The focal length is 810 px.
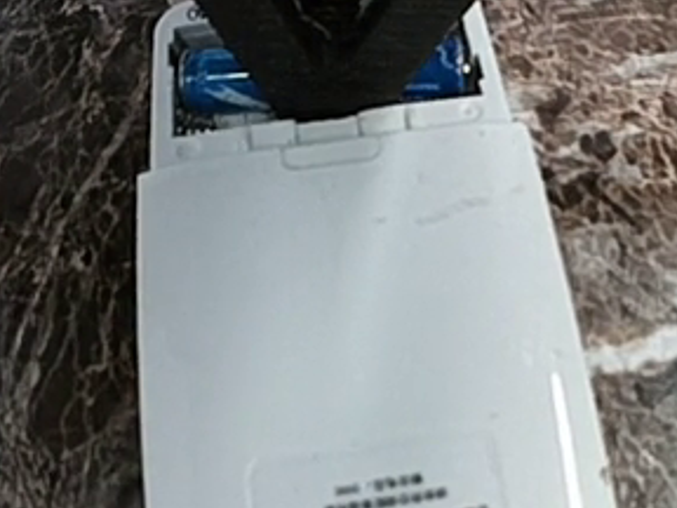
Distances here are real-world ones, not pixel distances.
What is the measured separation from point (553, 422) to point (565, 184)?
4.5cm

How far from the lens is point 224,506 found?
0.089 meters

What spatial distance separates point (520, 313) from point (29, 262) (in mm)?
77

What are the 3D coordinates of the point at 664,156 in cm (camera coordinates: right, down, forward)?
(5.2, -1.6, 12.2)

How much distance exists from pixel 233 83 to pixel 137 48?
3.4 centimetres

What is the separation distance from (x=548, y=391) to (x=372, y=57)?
0.048 metres

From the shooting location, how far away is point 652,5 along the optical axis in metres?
0.135

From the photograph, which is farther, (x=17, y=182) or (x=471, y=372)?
(x=17, y=182)

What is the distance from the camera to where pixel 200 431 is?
0.306 feet

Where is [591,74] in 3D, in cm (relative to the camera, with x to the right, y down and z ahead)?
(4.2, -3.1, 12.9)

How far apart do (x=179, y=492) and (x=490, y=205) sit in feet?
0.171

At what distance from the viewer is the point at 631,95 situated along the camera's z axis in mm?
127

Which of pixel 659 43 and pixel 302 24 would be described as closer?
pixel 302 24

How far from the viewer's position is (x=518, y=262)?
9.8 cm

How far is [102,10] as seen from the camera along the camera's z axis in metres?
0.143

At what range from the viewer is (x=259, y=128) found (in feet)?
0.363

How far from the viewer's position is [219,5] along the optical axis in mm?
94

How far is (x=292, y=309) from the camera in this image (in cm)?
9.8

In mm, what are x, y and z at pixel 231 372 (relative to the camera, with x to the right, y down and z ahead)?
(-13, 14, 96)

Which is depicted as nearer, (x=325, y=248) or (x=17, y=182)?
(x=325, y=248)

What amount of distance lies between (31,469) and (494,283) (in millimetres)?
71
